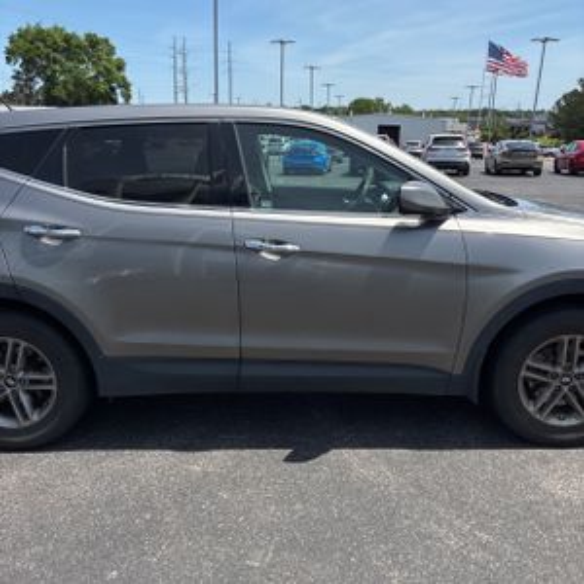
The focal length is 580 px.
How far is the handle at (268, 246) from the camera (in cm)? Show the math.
Endpoints: (243, 243), (299, 250)
Physical span ≈ 25.5 cm
Span in the image = √((299 - 243)² + (250 - 243)²) = 56 px
Distance from the camera = focal length · physical span / span in the image = 580 · 25.5 / 56 = 264.1 cm
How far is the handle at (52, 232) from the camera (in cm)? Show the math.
Endpoints: (23, 230), (81, 235)
Physical span ≈ 26.1 cm
Span in the image = √((81 - 23)² + (235 - 230)²) = 58 px
Distance from the camera = focal length · physical span / span in the image = 580 · 26.1 / 58 = 261.0 cm
